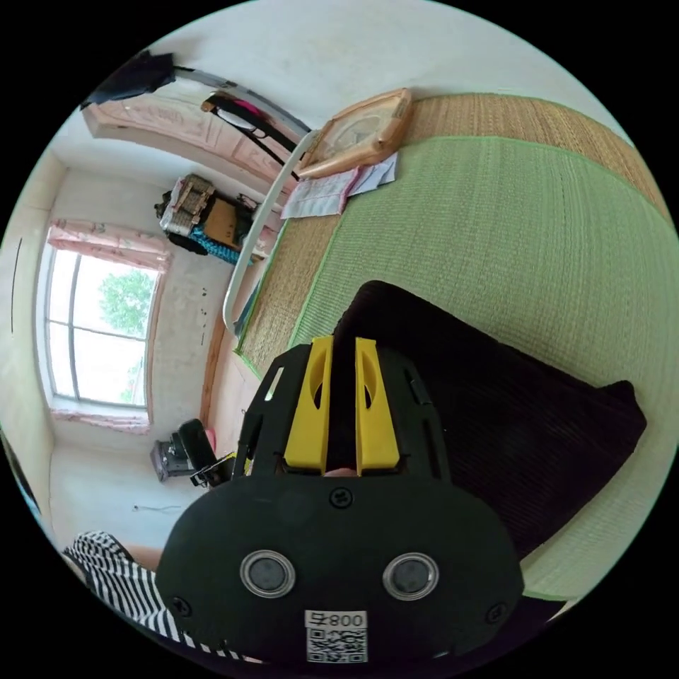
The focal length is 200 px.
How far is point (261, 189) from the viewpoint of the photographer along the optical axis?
2.049 m

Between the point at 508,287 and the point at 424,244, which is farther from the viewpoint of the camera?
the point at 424,244

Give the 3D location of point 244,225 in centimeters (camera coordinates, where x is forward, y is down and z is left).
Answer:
(245.2, -180.1, 148.4)

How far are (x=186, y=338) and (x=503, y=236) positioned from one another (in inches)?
190.58

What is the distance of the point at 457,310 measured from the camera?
0.396 metres

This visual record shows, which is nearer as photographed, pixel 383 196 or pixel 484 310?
pixel 484 310

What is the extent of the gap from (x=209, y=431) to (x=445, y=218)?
5.583 meters

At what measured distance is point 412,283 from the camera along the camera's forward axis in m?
0.477

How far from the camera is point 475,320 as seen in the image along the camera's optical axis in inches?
14.55

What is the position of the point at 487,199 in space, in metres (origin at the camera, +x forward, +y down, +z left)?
(0.348, -0.375, -0.368)

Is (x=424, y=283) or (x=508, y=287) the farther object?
(x=424, y=283)

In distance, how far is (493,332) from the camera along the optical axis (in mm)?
342

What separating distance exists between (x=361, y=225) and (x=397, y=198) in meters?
0.156

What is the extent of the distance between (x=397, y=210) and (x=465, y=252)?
0.270 metres

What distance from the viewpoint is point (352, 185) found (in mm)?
658

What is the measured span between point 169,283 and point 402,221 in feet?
14.018

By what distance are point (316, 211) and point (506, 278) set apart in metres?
0.801

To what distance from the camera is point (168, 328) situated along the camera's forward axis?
3.129 m

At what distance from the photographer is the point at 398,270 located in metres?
0.507

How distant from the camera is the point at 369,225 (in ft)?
1.946

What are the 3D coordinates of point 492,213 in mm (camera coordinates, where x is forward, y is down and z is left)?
(343, -326, -365)
